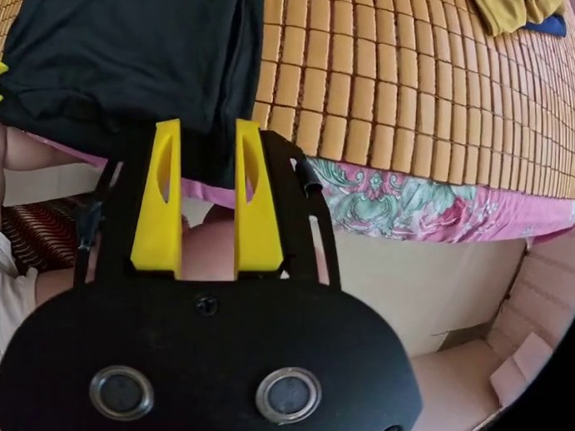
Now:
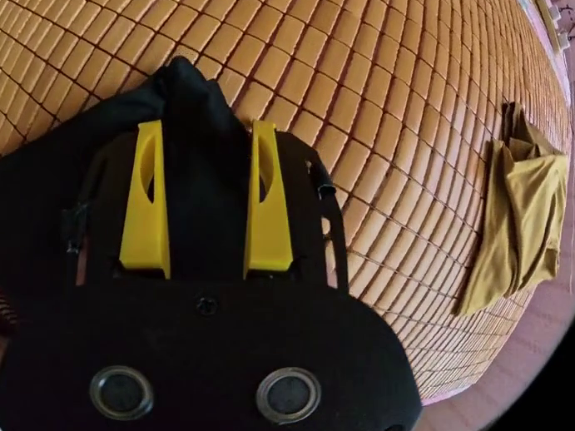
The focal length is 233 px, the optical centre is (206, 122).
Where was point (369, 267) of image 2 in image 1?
out of view
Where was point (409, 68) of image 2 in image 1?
out of view
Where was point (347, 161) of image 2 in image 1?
out of view
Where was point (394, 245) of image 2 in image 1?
out of view
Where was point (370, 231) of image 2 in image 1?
out of view
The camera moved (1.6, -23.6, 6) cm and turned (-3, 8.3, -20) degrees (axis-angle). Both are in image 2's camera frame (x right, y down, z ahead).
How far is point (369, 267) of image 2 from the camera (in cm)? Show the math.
Same point in image 1: out of view, so can't triangulate
Depth by eye ~ 15.0 cm
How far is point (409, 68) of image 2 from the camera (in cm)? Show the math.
Same point in image 1: out of view, so can't triangulate
Depth by eye ~ 17.1 cm
